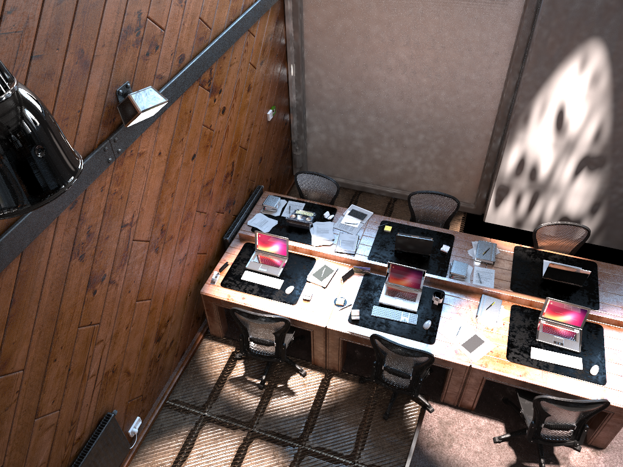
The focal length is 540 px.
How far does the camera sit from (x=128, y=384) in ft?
15.8

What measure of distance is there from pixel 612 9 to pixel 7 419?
598 centimetres

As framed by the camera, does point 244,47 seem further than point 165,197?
Yes

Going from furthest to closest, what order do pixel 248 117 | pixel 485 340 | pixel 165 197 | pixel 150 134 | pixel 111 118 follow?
pixel 248 117 > pixel 485 340 > pixel 165 197 > pixel 150 134 > pixel 111 118

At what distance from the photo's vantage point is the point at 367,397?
17.9 feet

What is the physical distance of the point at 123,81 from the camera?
3.83 metres

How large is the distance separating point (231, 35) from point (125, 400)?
138 inches

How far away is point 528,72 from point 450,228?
2.31 metres

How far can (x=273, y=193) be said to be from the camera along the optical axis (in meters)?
6.69

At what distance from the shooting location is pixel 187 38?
177 inches

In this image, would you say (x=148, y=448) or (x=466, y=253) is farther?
(x=466, y=253)

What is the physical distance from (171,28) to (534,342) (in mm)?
4202

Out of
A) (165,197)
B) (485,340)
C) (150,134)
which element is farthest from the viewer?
(485,340)

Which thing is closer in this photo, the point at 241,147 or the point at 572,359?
the point at 572,359

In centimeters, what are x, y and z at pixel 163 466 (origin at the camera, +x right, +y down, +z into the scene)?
(-137, 216, 500)

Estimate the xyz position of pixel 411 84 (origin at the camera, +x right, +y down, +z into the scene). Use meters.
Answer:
(1.21, -1.80, 6.54)

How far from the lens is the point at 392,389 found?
16.6 feet

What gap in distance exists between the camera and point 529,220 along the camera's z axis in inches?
271

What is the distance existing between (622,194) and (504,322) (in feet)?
7.85

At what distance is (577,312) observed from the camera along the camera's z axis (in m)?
5.02

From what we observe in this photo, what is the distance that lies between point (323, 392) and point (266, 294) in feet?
3.83

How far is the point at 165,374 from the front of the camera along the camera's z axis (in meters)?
5.45

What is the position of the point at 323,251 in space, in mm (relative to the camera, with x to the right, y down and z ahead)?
(128, 193, 5815)
